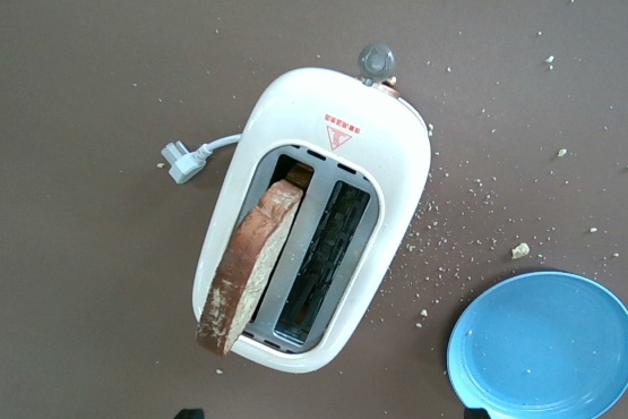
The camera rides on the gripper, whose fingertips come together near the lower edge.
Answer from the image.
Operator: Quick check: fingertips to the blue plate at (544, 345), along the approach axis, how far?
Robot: Projected onto the approach axis, the distance from the fingertips to the blue plate at (544, 345) comes to 31.2 cm.
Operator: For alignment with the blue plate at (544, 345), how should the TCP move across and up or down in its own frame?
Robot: The alignment correction needed for the blue plate at (544, 345) in the gripper frame is 20.9 cm to the right and 6.9 cm down.
